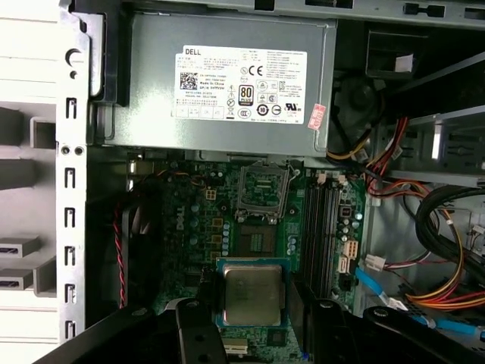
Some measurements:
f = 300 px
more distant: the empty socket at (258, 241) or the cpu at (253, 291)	the empty socket
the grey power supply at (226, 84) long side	11.8 centimeters
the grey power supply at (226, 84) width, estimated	7.8 centimeters
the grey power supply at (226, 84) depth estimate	17.7 centimeters
